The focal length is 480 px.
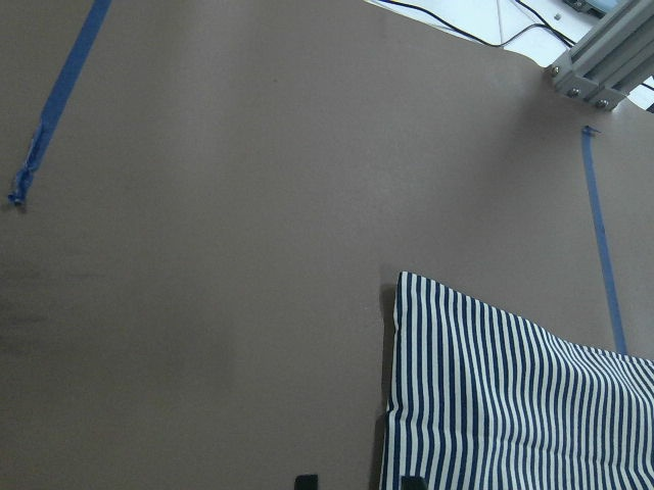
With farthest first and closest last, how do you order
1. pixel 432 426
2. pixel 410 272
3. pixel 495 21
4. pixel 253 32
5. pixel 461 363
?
pixel 495 21, pixel 253 32, pixel 410 272, pixel 461 363, pixel 432 426

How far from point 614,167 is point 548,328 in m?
0.19

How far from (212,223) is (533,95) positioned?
1.037ft

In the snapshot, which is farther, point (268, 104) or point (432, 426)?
point (268, 104)

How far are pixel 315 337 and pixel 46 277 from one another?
142 millimetres

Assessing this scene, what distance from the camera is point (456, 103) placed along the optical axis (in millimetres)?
387

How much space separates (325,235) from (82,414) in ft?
0.53

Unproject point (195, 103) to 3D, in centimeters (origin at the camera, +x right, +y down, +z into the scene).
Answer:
(-8.5, -9.3, 30.6)

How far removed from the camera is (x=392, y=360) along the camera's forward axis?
28.0 centimetres

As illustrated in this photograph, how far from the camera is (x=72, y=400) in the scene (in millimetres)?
220

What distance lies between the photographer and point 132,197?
268mm

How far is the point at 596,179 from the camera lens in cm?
40.8

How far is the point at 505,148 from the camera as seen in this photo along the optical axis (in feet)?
1.26

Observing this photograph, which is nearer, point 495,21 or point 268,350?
point 268,350

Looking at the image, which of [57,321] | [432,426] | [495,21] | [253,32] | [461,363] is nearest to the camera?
[57,321]

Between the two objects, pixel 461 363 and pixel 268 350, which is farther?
pixel 461 363

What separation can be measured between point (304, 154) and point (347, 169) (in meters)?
0.03

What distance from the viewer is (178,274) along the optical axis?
0.851 ft

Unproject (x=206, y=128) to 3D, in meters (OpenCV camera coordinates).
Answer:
(-0.077, -0.076, 0.302)

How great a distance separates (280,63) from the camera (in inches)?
13.49

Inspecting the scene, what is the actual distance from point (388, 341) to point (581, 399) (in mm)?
134

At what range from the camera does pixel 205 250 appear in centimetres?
27.0

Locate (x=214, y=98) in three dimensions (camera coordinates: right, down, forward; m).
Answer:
(-0.075, -0.098, 0.312)
